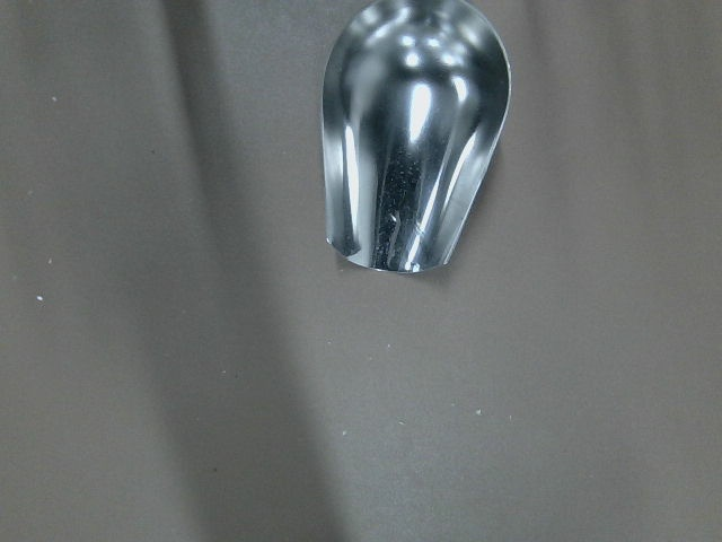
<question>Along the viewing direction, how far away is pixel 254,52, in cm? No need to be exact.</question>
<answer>Pixel 254,52 sits about 30 cm away.</answer>
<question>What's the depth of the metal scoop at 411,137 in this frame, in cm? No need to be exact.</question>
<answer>Depth: 28 cm.</answer>
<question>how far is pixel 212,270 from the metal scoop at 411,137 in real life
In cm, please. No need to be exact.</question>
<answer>Just about 14 cm.</answer>
